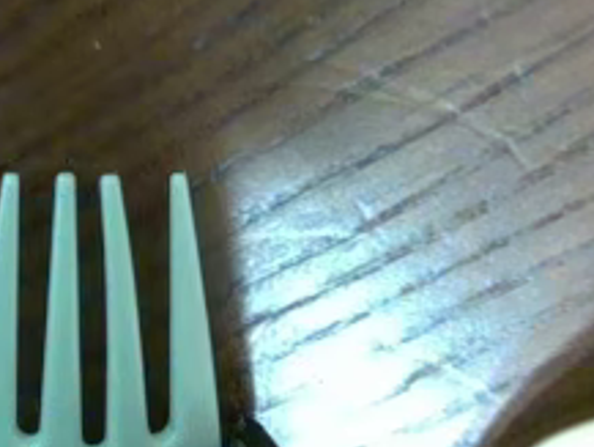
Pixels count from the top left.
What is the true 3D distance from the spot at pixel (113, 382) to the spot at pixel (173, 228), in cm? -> 1.7
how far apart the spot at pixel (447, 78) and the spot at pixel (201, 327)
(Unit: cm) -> 3.2
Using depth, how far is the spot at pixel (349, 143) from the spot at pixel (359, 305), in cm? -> 1.8
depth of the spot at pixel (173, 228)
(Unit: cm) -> 8.4
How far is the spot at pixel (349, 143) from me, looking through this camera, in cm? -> 8.3
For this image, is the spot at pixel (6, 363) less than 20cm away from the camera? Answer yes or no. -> Yes
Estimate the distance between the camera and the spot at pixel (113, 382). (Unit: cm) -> 8.7
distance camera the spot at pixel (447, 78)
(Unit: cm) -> 8.2
